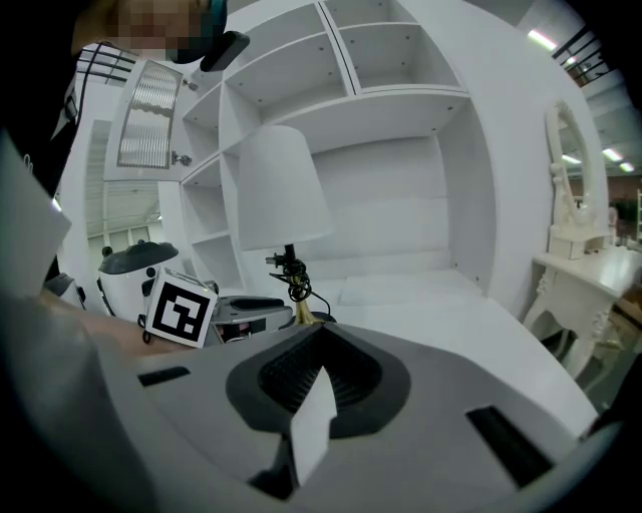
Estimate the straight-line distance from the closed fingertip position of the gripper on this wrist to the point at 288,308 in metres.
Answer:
0.15

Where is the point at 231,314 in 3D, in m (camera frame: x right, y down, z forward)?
(-0.125, 0.085, 0.177)

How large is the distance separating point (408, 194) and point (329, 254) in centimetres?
37.9

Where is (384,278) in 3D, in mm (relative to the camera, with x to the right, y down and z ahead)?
(223, 97, 525)

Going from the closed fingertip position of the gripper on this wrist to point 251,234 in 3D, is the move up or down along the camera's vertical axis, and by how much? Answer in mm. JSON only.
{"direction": "up", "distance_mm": 75}

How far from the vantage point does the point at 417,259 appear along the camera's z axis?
513mm

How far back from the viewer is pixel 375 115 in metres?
0.31

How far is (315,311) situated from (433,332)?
0.29 m

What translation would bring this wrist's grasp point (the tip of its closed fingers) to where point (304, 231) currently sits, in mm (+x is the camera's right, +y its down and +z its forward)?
(-17, -78, 82)

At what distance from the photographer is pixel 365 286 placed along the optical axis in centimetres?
49.4

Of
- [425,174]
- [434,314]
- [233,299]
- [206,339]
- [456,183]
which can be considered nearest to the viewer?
[206,339]

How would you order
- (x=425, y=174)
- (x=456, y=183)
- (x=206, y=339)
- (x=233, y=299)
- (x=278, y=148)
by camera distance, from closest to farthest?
(x=206, y=339)
(x=278, y=148)
(x=233, y=299)
(x=456, y=183)
(x=425, y=174)

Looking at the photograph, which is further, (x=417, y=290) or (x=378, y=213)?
(x=378, y=213)

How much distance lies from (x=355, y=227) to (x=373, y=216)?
7.9cm

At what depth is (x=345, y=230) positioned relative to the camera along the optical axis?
0.58 m

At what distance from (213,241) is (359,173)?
68.0 centimetres

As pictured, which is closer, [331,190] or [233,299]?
[233,299]

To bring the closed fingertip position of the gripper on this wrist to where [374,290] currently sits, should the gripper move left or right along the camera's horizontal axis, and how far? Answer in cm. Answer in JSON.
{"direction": "right", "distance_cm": 16.9}

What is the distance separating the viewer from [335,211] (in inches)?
22.49

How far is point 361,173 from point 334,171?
0.336 feet

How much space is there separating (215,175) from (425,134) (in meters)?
0.79

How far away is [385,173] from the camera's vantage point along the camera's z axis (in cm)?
48.6

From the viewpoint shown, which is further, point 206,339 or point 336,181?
point 336,181

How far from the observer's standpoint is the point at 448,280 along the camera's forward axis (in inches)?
15.73

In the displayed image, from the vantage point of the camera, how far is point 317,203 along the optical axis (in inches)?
8.09

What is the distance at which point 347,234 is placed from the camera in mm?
577

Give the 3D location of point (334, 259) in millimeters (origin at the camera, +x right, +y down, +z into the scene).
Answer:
(44, 30, 612)
